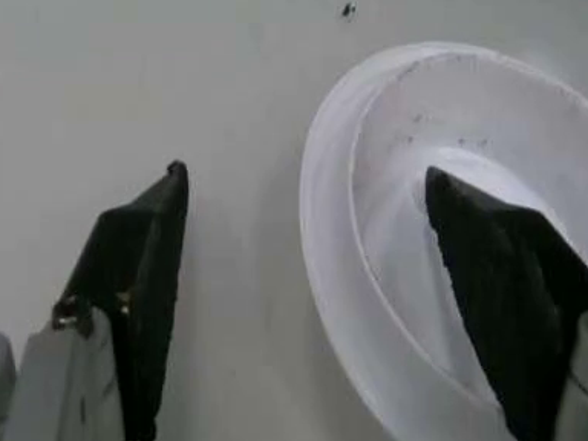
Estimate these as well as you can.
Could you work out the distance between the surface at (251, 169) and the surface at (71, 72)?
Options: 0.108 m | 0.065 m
0.065 m

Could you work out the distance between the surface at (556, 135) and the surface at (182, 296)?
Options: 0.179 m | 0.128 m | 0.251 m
0.128 m

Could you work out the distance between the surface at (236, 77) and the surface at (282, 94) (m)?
0.016 m.

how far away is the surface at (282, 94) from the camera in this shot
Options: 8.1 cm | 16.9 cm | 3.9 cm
16.9 cm

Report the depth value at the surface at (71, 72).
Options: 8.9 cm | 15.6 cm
15.6 cm

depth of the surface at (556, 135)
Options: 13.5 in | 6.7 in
6.7 in

